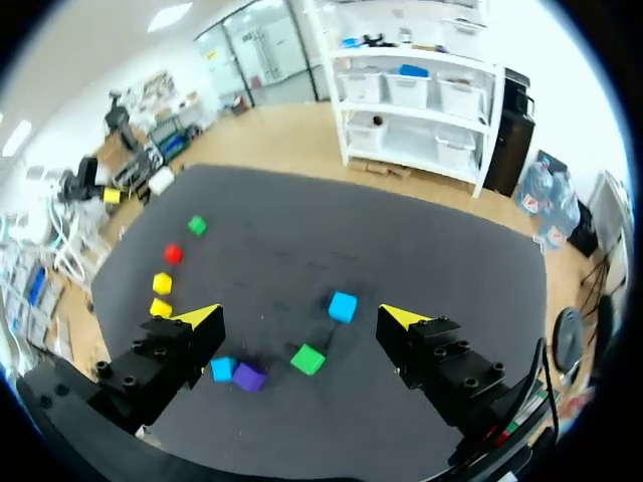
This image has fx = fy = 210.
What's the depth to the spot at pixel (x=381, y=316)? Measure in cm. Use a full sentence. The camera sees the spot at pixel (x=381, y=316) at a depth of 10 cm.
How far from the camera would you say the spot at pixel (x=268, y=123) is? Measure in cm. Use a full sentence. In this image, the depth of the spot at pixel (x=268, y=123) is roughly 283 cm.
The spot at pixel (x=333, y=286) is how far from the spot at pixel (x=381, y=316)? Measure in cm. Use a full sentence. The estimated distance from the spot at pixel (x=333, y=286) to the spot at pixel (x=381, y=316) is 22 cm.
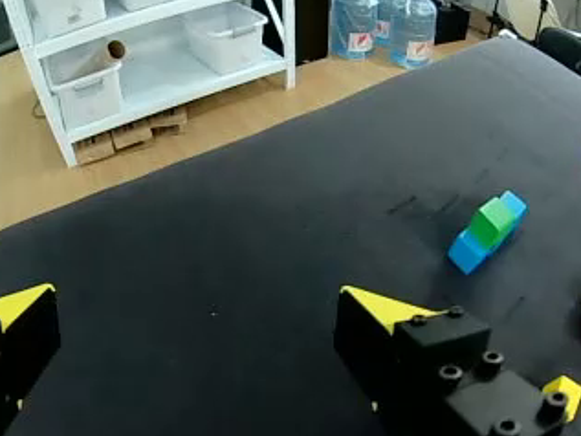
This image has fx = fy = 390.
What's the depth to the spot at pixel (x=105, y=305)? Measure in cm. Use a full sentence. The camera sees the spot at pixel (x=105, y=305) at a depth of 31 cm.
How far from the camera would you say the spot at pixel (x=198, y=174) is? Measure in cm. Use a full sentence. In this image, the depth of the spot at pixel (x=198, y=174) is roughly 42 cm.
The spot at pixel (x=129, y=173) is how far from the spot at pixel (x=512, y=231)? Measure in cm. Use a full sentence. The estimated distance from the spot at pixel (x=129, y=173) to the spot at pixel (x=512, y=231) is 141 cm.
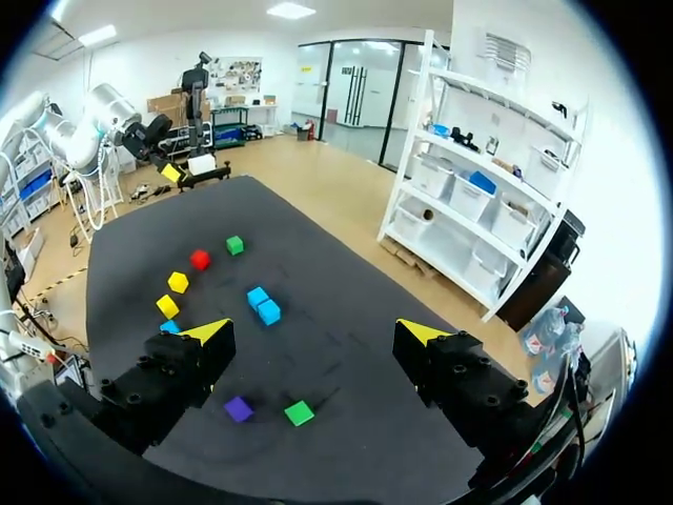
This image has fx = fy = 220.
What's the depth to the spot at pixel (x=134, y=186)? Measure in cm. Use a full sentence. The camera sees the spot at pixel (x=134, y=186) at a depth of 217 cm.
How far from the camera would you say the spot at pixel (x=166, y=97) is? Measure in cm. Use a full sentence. In this image, the depth of the spot at pixel (x=166, y=97) is roughly 206 cm.
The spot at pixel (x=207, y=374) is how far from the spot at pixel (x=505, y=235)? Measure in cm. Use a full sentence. The estimated distance from the spot at pixel (x=207, y=374) to the spot at pixel (x=505, y=235) is 154 cm.
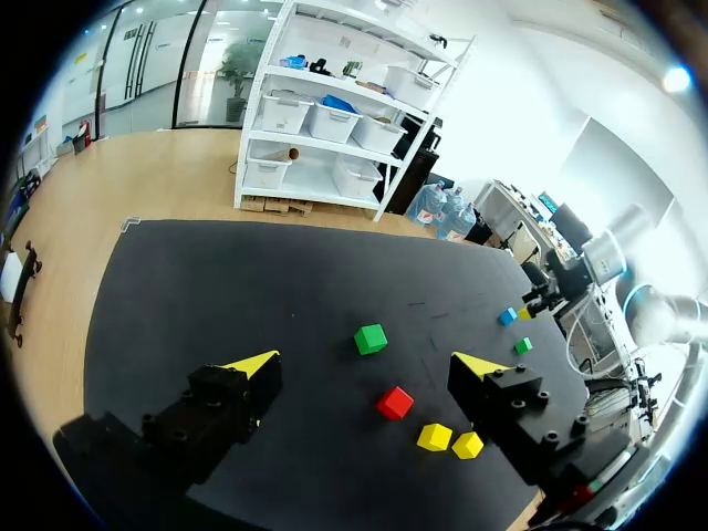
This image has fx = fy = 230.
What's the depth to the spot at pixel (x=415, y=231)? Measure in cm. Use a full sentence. The camera sees the spot at pixel (x=415, y=231) at a depth of 209 cm.
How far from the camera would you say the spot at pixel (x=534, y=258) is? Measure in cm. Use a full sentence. In this image, the depth of the spot at pixel (x=534, y=258) is roughly 174 cm.
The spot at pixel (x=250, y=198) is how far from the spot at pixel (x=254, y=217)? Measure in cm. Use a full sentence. The estimated distance from the spot at pixel (x=250, y=198) to the spot at pixel (x=254, y=217) is 16 cm.
